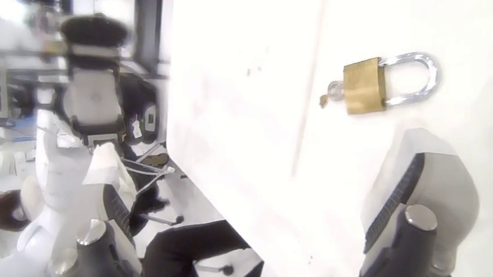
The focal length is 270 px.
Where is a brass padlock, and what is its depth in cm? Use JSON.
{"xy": [362, 87], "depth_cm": 23.2}
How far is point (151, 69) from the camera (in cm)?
122.7
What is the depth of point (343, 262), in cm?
27.9
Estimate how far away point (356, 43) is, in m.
0.247
